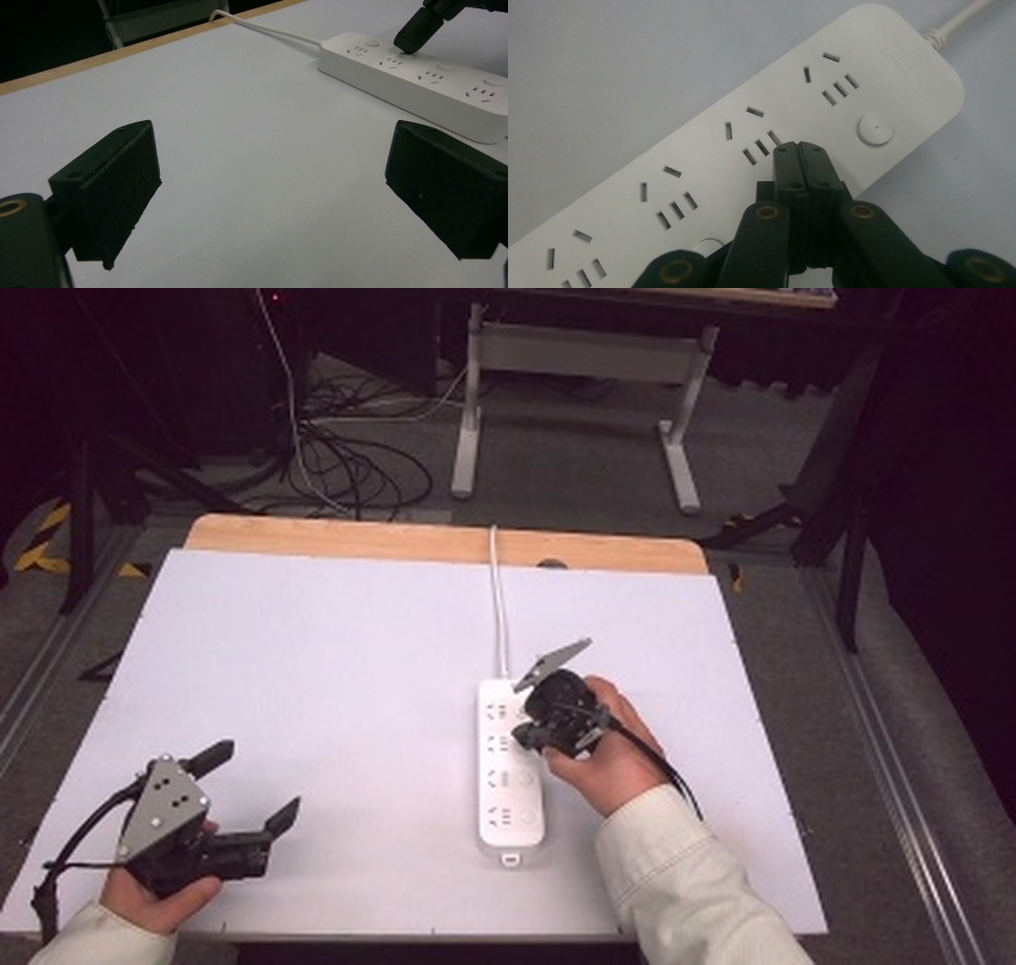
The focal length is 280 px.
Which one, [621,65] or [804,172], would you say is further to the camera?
[621,65]

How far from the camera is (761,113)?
0.121m

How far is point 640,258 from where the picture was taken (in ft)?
0.358

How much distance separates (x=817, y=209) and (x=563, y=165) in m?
0.143

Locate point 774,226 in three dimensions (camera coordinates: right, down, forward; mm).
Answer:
(3, 19, 66)

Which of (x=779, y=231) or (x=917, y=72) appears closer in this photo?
(x=779, y=231)

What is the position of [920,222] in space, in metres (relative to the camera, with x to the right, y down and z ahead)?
(0.079, 0.039, 0.138)

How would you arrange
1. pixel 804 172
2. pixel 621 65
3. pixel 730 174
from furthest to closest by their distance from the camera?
1. pixel 621 65
2. pixel 730 174
3. pixel 804 172

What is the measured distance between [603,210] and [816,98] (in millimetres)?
99

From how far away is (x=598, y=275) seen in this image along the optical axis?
0.355 ft

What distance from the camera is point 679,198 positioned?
0.114m

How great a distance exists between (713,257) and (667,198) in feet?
0.172

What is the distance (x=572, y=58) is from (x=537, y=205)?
8.5 cm

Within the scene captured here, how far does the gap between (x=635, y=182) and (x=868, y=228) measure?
0.093 metres

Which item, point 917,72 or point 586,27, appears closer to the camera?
point 917,72

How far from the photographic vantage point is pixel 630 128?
0.155 m

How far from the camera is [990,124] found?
0.149 meters

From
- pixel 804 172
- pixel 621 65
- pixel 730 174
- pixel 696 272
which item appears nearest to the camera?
pixel 696 272

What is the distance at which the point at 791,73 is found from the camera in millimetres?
125

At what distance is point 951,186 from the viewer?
0.465 ft

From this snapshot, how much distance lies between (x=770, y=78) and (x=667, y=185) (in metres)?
0.063

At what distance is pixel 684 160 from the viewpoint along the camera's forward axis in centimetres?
11.8

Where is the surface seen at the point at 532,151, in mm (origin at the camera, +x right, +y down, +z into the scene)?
(-124, 4, 153)
